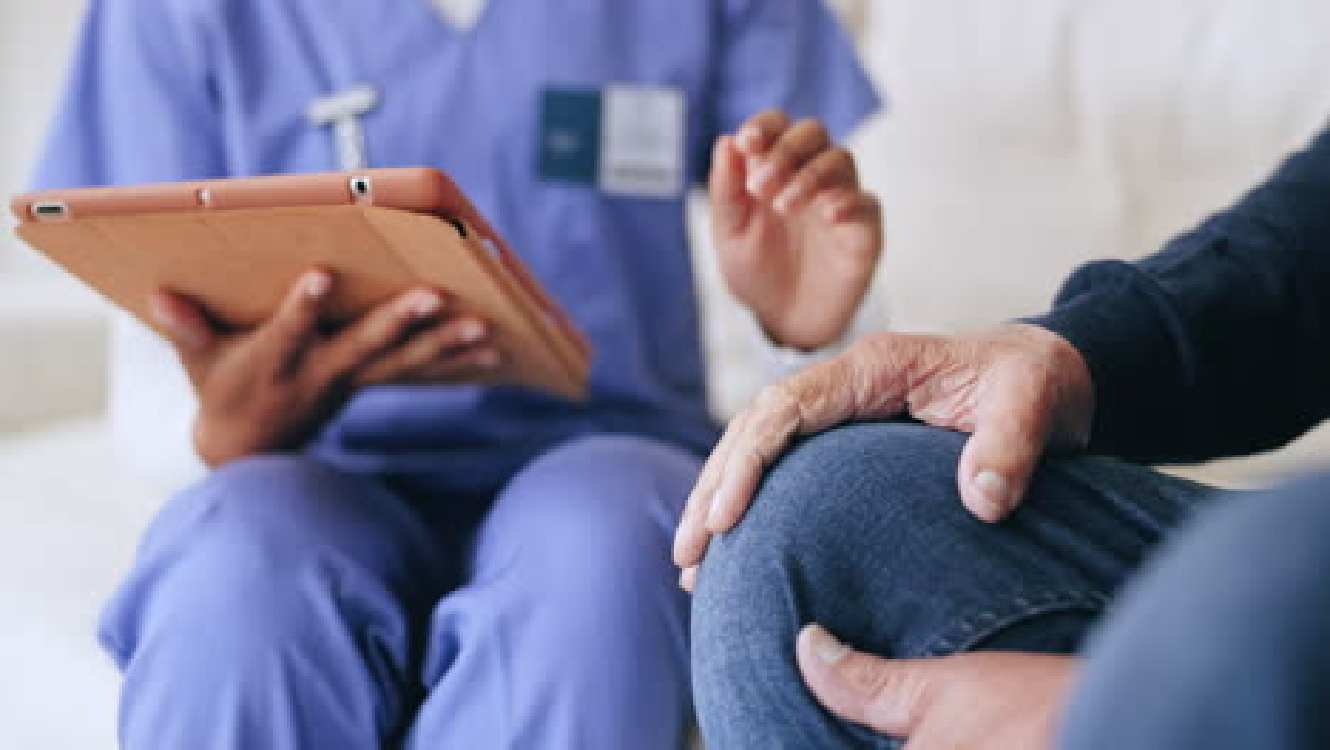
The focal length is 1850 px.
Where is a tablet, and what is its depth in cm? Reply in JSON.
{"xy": [302, 237], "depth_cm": 77.0}
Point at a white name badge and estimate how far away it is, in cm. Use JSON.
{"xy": [643, 140], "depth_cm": 104.2}
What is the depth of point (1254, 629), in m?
0.479
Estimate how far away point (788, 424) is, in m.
0.694
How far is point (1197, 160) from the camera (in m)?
1.145
